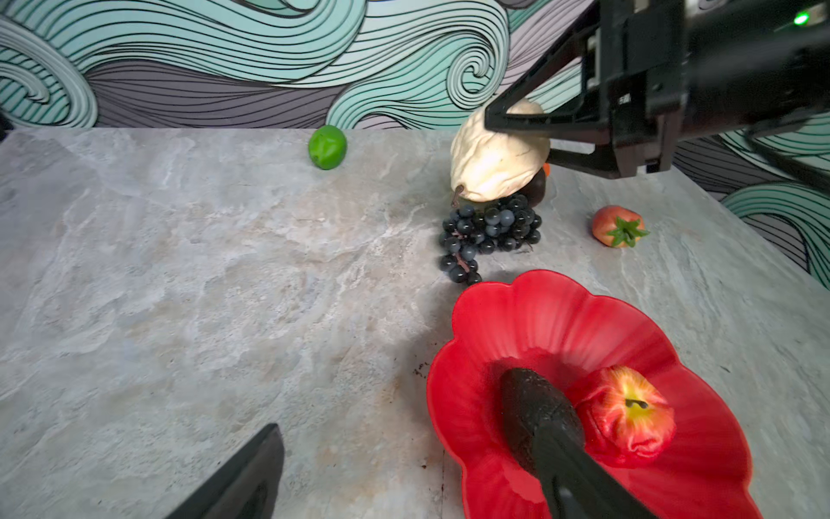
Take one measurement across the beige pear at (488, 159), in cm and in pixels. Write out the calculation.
Physical size ~ 6.4 cm
Opposite edges: (452, 141), (530, 180)
Size in pixels = sqrt((530 - 452)**2 + (180 - 141)**2) = 87 px
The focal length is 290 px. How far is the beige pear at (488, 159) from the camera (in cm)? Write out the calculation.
Distance = focal length * physical size / size in pixels = 290 * 6.4 / 87 = 21.3 cm
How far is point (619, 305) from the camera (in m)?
0.293
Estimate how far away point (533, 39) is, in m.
0.520
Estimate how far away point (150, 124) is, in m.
0.461
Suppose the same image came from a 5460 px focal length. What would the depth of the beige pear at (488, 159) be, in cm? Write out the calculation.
Distance = focal length * physical size / size in pixels = 5460 * 6.4 / 87 = 401.7 cm
